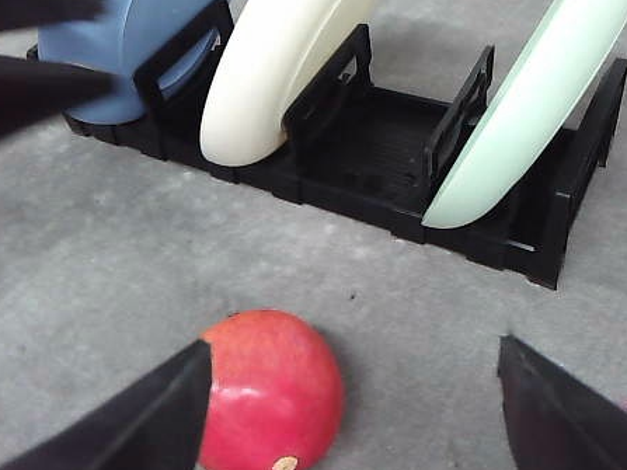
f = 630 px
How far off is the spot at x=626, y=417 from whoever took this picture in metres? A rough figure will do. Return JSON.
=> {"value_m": 0.09}
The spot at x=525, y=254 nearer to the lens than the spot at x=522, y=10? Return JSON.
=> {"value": true}
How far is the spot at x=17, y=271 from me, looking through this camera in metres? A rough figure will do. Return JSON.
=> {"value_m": 0.45}
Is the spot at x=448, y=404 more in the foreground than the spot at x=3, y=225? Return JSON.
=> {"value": true}
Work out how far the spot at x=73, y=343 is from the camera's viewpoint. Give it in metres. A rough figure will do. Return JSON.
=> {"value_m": 0.40}
